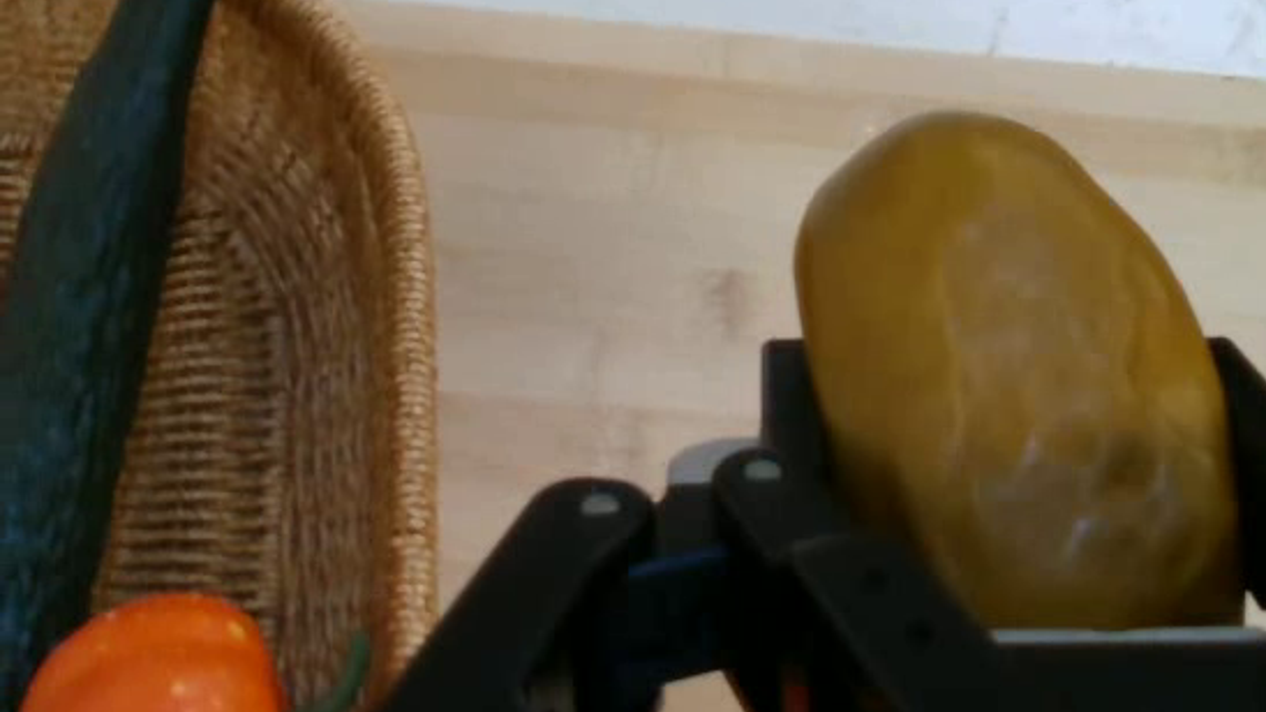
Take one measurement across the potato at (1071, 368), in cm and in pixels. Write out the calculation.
True size ≈ 4.5 cm
Edge pixels: (818, 398), (1208, 353)
Size in the image = √((1208 - 818)² + (398 - 353)²) = 393 px
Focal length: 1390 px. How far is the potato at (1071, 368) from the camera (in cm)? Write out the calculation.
Distance = focal length · true size / size in the image = 1390 · 4.5 / 393 = 15.9 cm
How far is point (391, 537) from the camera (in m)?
0.31
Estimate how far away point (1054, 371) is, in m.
0.15
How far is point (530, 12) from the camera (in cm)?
48.8
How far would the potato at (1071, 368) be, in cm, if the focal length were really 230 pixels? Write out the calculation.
Distance = focal length · true size / size in the image = 230 · 4.5 / 393 = 2.6 cm
